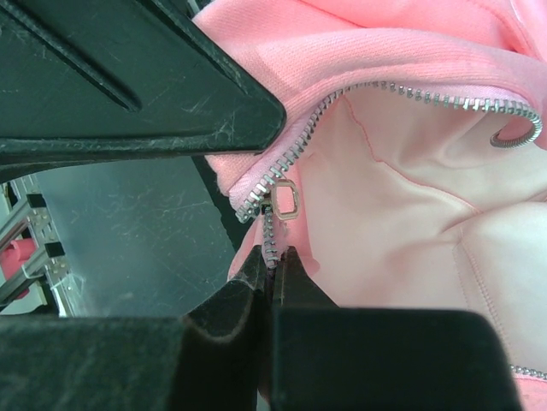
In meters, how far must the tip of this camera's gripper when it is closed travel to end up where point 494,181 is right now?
0.28

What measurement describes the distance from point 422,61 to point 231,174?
0.195 ft

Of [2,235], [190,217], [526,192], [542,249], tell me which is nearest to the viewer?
[542,249]

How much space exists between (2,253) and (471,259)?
93.4 cm

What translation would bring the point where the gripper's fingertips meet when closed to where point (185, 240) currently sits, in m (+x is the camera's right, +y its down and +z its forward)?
(-0.133, 0.034, 0.422)

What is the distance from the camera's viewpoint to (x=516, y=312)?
310mm

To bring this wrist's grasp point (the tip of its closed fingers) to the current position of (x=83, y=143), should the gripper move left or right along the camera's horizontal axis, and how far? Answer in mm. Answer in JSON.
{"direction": "left", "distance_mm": 44}

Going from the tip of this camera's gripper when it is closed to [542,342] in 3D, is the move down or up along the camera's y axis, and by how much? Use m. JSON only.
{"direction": "down", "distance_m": 0.098}

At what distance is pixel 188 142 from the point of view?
8.9cm

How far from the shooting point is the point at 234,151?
92 mm

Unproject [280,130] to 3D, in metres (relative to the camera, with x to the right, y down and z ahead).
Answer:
(0.002, -0.019, 0.093)

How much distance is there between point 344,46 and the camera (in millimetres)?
94

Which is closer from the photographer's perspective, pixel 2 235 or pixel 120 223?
pixel 120 223

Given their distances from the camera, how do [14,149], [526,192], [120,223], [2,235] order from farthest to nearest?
1. [2,235]
2. [120,223]
3. [526,192]
4. [14,149]

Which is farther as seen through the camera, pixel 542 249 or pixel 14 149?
pixel 542 249

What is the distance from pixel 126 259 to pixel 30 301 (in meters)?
0.42

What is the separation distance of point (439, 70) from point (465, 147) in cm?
27.2

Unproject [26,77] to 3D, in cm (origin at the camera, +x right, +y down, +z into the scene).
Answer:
(-5.4, -2.8, 8.4)

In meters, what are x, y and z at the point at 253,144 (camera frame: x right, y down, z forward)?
(-0.005, -0.015, 0.091)

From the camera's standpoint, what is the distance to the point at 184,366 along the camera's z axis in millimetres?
37

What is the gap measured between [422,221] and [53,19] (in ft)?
1.17

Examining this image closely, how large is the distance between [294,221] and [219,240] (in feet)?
1.36

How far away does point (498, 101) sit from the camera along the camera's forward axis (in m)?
0.10

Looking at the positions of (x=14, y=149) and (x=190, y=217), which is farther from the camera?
(x=190, y=217)

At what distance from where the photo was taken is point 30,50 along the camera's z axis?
84 millimetres

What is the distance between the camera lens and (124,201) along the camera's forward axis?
2.097ft

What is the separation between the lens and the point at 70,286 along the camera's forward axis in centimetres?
74.3
